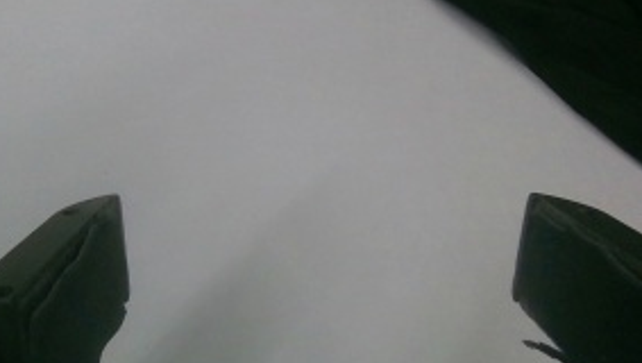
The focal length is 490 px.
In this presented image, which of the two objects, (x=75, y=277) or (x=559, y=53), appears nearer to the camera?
(x=75, y=277)

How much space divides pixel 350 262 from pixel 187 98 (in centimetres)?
8.8

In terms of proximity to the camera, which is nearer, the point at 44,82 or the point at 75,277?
the point at 75,277

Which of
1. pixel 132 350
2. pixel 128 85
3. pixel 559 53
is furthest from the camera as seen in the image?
pixel 559 53

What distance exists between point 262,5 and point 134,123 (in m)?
0.091

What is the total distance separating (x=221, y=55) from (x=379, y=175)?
8.3 centimetres

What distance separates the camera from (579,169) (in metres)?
0.219

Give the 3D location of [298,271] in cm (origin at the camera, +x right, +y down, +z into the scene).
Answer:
(-0.8, 2.9, 16.0)

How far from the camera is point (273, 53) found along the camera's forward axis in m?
0.214

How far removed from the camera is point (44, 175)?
0.155 meters

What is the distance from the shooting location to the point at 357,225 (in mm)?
176

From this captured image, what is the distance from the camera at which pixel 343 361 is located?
0.148 metres

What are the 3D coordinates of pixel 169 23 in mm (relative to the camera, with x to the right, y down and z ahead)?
(-66, -68, 209)

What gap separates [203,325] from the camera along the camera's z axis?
0.143 metres

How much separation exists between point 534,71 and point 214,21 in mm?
154

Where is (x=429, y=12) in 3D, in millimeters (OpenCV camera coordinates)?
(54, -85, 257)

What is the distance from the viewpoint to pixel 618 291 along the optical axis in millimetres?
74

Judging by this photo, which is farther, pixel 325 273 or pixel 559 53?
pixel 559 53

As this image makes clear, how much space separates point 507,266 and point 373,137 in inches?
2.70

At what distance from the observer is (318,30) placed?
0.754 feet

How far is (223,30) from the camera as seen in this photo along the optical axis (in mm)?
214

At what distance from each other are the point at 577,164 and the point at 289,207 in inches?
5.10

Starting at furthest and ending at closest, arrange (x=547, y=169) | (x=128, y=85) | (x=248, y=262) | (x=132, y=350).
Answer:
(x=547, y=169)
(x=128, y=85)
(x=248, y=262)
(x=132, y=350)
